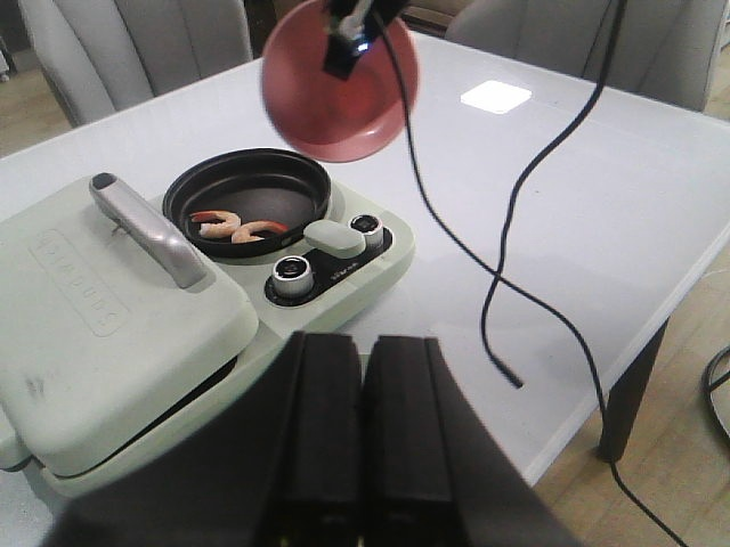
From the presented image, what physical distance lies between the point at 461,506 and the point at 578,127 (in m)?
0.796

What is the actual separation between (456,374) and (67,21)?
1121mm

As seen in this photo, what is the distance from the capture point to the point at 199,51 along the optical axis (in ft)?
4.408

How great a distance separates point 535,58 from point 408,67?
832 millimetres

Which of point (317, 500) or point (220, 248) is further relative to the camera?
point (220, 248)

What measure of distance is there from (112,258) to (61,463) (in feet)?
0.512

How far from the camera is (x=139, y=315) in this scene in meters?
0.397

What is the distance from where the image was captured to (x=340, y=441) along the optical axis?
7.9 centimetres

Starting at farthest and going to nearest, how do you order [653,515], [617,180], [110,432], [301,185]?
[653,515] → [617,180] → [301,185] → [110,432]

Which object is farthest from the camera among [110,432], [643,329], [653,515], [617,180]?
[653,515]

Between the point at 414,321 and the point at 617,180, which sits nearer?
the point at 414,321

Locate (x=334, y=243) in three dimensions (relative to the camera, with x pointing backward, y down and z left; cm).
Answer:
(-46.0, -0.4, 2.6)

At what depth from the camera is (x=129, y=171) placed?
74.4 centimetres

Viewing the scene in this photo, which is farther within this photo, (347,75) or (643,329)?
(643,329)

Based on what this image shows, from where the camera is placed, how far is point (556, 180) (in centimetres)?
68.6

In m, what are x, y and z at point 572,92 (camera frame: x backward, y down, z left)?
(-0.861, -0.238, -0.315)

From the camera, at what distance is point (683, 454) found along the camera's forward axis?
49.03 inches

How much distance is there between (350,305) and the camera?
47.9 centimetres

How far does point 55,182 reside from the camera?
73.1 centimetres

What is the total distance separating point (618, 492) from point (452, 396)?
1.309 m

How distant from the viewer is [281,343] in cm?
43.6

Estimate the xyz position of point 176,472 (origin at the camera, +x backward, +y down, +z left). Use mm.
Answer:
(-68, 27, 23)

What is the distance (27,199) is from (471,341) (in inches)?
22.45
